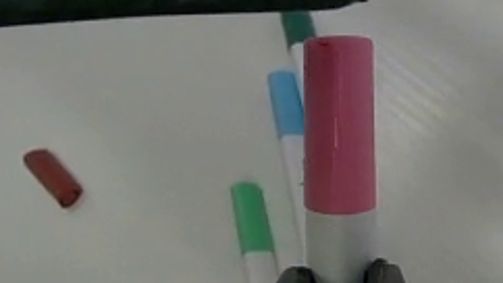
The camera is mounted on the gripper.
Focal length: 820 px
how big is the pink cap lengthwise roughly 3.0 cm
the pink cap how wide roughly 1.2 cm
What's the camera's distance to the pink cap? roughly 14.1 cm
